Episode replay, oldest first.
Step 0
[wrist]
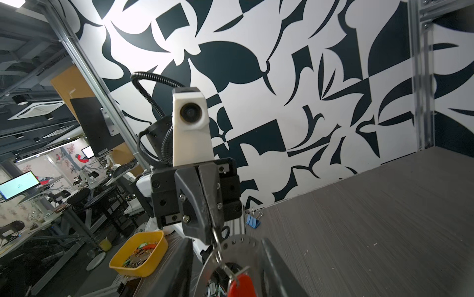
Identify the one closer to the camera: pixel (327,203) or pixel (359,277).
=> pixel (359,277)
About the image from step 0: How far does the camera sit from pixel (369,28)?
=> 0.524 meters
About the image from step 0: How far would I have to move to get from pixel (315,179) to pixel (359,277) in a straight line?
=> 0.382 meters
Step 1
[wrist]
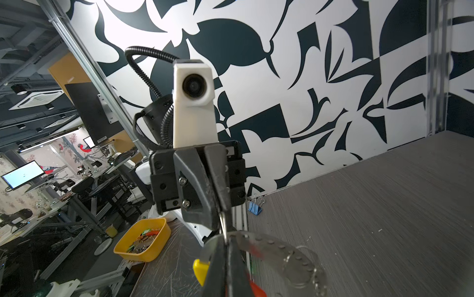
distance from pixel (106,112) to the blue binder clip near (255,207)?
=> 0.703 meters
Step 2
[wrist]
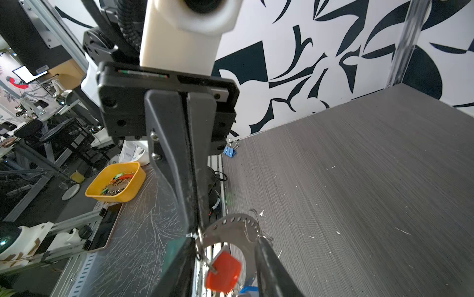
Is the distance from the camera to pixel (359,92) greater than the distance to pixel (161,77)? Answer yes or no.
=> yes
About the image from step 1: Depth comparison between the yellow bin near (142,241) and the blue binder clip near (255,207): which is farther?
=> the yellow bin
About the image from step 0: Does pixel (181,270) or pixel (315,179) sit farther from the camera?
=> pixel (315,179)
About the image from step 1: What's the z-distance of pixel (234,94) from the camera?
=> 0.596 meters
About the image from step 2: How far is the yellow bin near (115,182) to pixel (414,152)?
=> 1.059 meters
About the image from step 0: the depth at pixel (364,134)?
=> 0.635 meters
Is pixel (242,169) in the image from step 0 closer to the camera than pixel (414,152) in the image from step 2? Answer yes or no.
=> no
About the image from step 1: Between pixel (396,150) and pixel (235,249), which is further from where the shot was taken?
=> pixel (396,150)
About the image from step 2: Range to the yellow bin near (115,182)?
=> 0.761 meters
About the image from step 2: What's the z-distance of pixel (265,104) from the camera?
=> 0.695 meters
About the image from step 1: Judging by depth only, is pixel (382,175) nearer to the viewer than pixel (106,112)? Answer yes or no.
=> yes
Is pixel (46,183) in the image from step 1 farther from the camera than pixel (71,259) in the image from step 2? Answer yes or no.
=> yes
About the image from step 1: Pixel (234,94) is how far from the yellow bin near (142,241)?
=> 0.724 meters
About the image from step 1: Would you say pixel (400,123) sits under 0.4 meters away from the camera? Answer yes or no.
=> no
